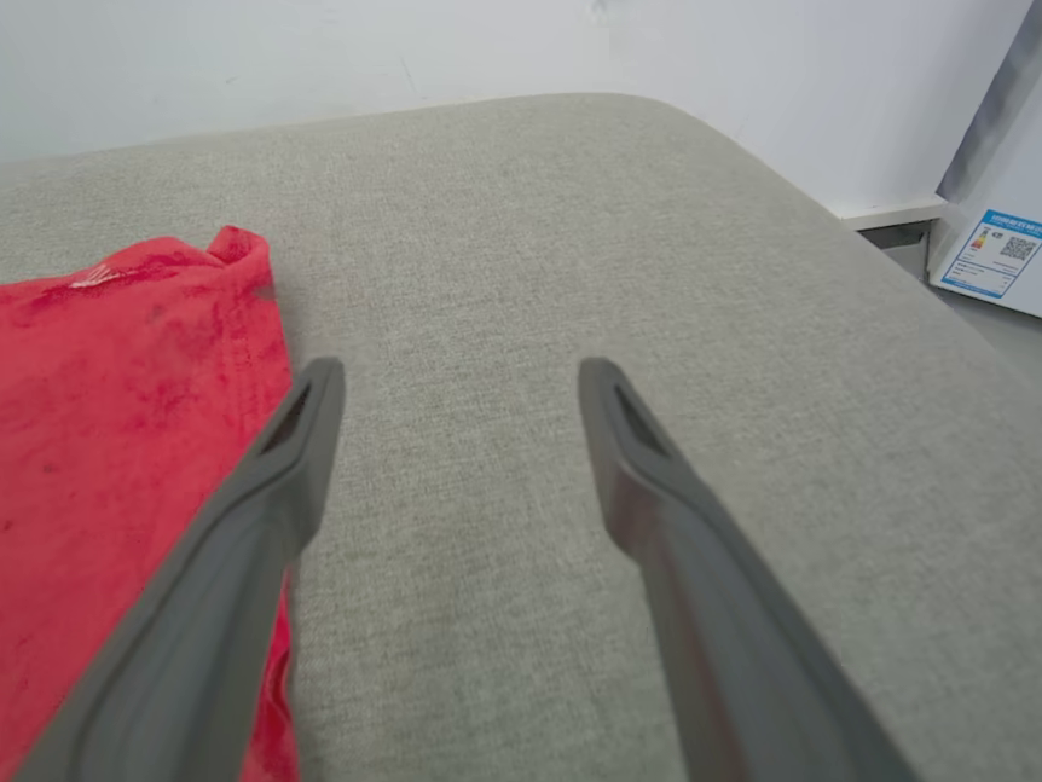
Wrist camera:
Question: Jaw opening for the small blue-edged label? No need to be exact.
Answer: 8 cm.

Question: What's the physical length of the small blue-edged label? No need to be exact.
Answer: 11 cm.

